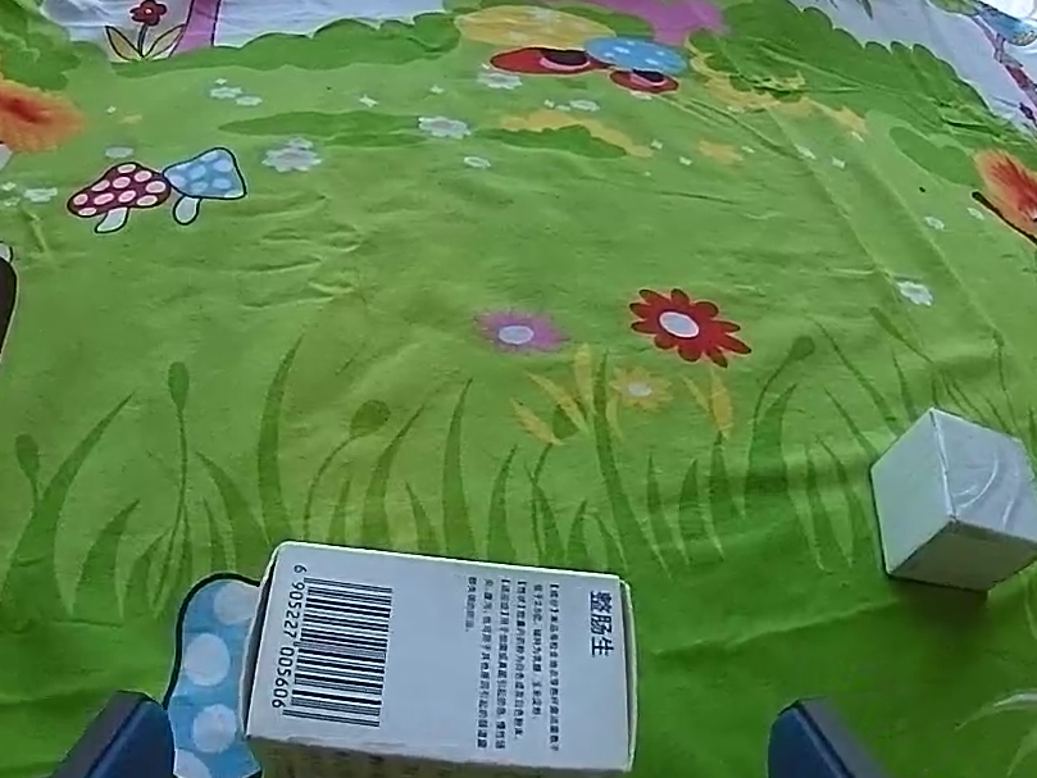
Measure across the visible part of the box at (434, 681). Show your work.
Physical size ≈ 6.9 cm
Edges: (249, 662), (634, 702)
Apparent size = √((634 − 249)² + (702 − 662)²) = 387 px
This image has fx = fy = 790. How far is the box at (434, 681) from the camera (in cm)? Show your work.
Depth = focal length × physical size ÷ apparent size = 790 × 6.9 ÷ 387 = 14.1 cm
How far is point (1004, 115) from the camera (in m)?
0.432
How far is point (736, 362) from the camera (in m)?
0.246
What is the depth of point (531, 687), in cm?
13.6
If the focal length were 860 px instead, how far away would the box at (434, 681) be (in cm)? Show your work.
Depth = focal length × physical size ÷ apparent size = 860 × 6.9 ÷ 387 = 15.3 cm
